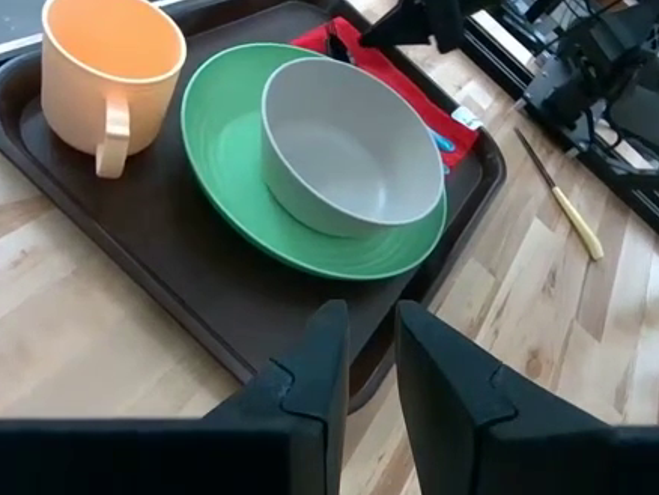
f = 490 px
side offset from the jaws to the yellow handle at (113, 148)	Left by 147 millimetres
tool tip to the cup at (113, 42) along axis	278 millimetres
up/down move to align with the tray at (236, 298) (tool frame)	Down by 106 millimetres
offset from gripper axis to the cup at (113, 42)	Left by 168 millimetres and up by 71 millimetres
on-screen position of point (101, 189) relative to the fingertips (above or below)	Above
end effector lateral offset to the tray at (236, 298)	Left by 81 millimetres
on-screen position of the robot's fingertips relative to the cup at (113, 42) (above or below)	Below
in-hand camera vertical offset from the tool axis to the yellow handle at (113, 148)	Up by 7 millimetres
